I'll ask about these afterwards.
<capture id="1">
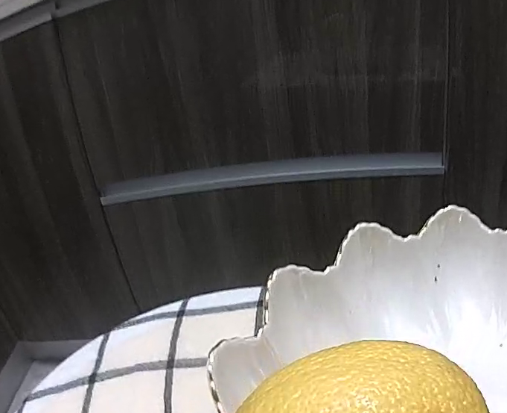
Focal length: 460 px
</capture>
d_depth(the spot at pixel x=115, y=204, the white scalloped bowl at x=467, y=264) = 20.6 inches
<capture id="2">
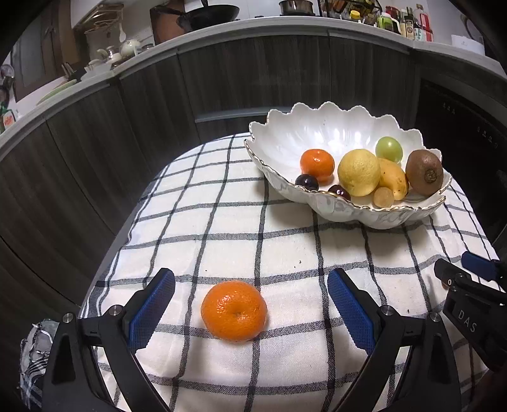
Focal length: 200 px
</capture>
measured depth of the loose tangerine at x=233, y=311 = 4.6 inches
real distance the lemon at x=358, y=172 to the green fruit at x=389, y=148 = 4.4 inches
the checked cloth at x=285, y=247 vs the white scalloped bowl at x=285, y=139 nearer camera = the checked cloth
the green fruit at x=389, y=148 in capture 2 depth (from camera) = 8.8 inches
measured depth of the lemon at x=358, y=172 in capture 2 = 7.2 inches
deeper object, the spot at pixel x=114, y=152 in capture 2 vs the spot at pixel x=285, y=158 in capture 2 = the spot at pixel x=114, y=152 in capture 2
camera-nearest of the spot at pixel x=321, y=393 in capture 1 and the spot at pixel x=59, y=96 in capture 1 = the spot at pixel x=321, y=393 in capture 1
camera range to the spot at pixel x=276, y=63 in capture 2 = 22.0 inches
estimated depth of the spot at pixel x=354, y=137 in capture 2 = 11.9 inches
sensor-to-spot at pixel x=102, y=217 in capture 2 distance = 27.5 inches
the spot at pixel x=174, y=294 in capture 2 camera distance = 6.5 inches
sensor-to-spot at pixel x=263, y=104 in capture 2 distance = 27.4 inches
